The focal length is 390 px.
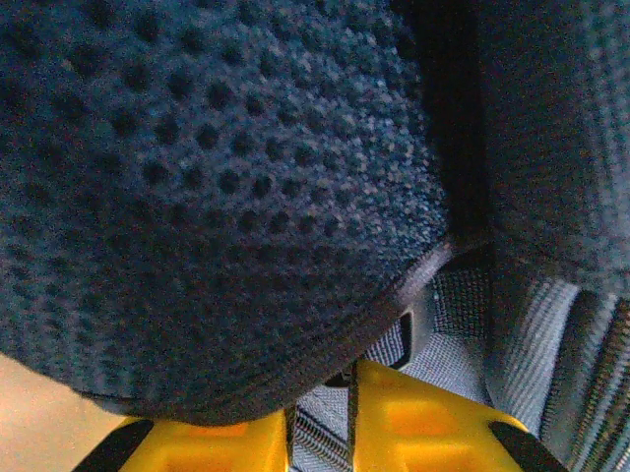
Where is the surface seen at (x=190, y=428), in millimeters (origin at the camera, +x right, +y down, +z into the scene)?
(-20, 30, 62)

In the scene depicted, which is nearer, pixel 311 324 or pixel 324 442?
pixel 311 324

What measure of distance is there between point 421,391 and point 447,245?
0.096ft

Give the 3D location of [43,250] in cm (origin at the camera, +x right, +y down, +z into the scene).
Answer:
(-2.9, 0.1, 4.2)

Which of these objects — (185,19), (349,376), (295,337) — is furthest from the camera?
(349,376)

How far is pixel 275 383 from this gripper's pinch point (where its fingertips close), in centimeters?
3.7

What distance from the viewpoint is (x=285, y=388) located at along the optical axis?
2.37 inches

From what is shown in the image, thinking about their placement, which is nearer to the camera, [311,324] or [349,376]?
[311,324]

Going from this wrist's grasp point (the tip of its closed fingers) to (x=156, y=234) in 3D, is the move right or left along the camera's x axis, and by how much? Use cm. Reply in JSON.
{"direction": "left", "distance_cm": 1.9}

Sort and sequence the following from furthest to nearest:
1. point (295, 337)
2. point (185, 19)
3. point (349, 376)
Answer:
point (349, 376) → point (295, 337) → point (185, 19)

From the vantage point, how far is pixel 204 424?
0.06m

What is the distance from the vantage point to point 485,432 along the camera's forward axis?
61mm

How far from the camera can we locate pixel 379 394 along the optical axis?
73mm

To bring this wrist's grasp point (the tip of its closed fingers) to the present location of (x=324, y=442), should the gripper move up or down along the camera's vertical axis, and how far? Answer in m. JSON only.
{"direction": "down", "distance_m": 0.020}

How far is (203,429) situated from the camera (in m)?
0.06

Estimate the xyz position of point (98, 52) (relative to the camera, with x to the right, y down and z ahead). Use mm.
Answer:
(-20, -17, 36)

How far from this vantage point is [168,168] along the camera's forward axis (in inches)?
1.62

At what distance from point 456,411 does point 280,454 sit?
31 mm

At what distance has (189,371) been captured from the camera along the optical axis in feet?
0.18

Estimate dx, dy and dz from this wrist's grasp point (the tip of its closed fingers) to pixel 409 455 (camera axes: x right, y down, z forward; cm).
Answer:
(1.3, -0.2, -3.6)

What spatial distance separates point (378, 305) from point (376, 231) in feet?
0.04

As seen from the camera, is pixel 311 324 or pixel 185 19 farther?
pixel 311 324

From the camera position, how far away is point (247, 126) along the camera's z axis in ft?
0.14

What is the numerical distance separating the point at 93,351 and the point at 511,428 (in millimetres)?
64

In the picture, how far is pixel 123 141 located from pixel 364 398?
5.8 centimetres

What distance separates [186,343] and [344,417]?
0.210 feet

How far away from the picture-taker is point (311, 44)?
0.04 meters
